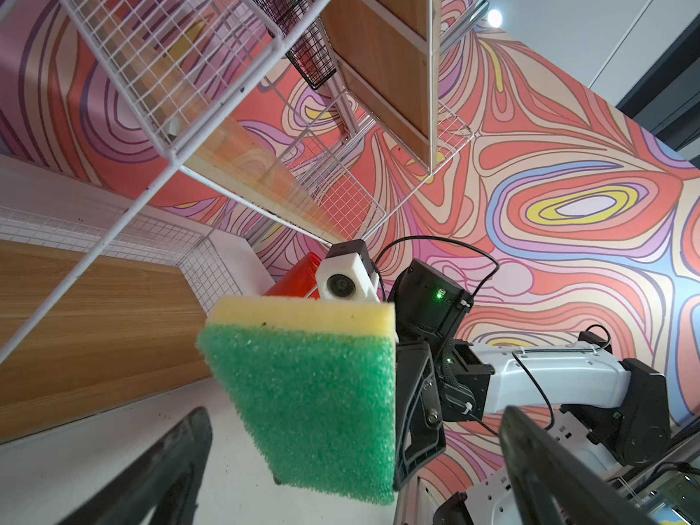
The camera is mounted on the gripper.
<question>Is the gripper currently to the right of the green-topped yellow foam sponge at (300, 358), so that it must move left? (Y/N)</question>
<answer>Y.</answer>
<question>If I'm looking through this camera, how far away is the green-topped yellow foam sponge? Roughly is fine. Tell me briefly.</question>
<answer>9 centimetres from the camera.</answer>
